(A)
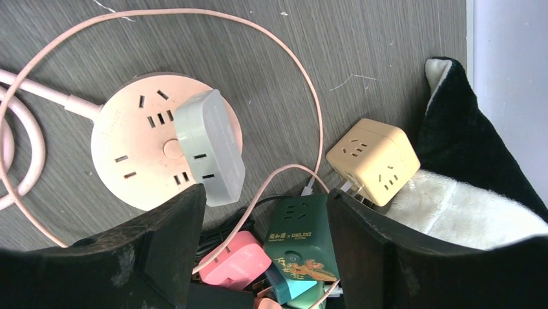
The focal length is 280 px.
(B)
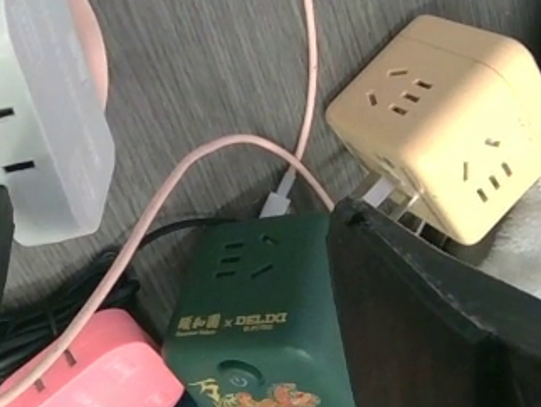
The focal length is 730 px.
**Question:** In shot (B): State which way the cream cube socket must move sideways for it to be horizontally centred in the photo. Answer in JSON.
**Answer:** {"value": "left"}

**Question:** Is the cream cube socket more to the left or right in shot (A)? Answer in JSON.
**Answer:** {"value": "right"}

